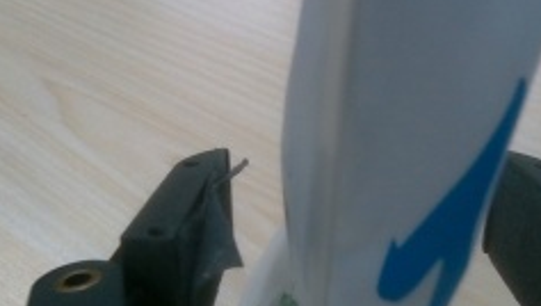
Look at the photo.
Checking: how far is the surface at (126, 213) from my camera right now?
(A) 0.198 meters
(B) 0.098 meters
(A)
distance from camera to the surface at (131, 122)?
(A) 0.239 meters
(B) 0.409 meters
(A)
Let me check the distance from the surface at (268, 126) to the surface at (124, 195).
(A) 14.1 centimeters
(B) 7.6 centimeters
(B)
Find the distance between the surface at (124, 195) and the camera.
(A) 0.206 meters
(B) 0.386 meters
(A)
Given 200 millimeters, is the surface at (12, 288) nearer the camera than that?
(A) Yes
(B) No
(A)
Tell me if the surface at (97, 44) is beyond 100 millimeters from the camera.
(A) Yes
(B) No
(A)
